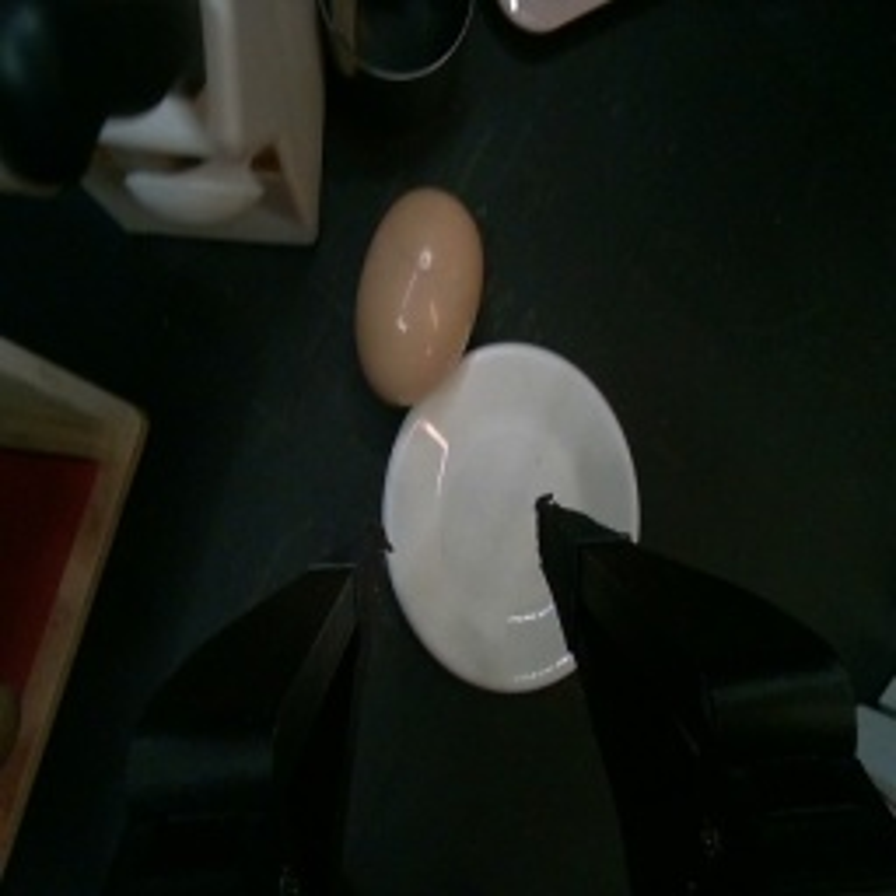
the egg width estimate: 4.3 centimetres.
